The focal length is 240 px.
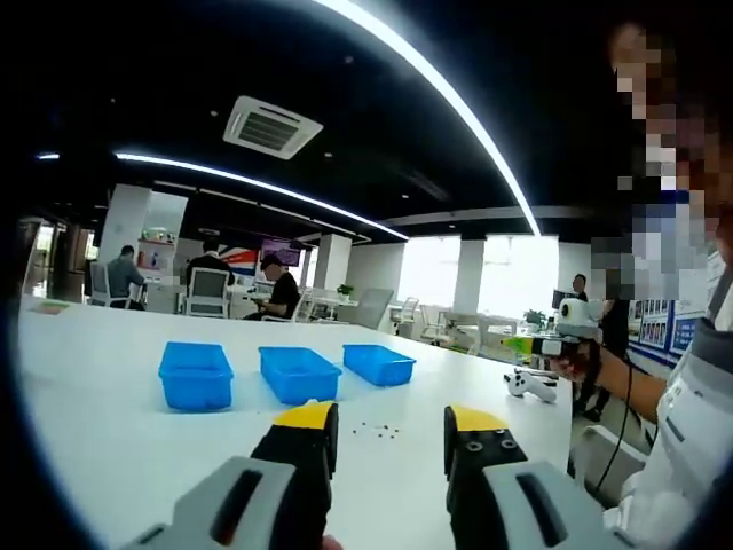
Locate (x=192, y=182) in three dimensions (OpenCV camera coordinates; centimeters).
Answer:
(-352.0, -207.3, 305.5)

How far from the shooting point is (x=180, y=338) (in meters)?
0.501

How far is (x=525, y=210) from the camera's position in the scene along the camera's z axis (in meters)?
2.962

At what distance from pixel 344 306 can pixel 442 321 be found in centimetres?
193.5

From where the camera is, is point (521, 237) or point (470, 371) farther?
point (521, 237)

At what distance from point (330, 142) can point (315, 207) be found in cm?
217.5

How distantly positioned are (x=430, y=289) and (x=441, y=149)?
3.029 metres

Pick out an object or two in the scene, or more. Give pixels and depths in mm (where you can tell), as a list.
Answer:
- resistors (379,434): 311 mm
- white table (103,435)

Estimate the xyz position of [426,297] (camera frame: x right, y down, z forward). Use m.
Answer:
(0.896, 0.054, 4.928)

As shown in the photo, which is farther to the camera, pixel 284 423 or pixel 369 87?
pixel 369 87

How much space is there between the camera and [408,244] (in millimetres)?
5267

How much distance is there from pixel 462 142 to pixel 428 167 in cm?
67.5

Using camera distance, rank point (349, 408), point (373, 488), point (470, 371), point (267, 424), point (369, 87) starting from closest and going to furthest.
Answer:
1. point (373, 488)
2. point (267, 424)
3. point (349, 408)
4. point (470, 371)
5. point (369, 87)

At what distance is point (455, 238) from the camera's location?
4790 mm

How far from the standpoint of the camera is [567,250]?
3469 mm

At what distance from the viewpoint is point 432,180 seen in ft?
9.970

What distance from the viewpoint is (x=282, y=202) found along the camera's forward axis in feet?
13.678

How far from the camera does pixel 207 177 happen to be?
2985mm
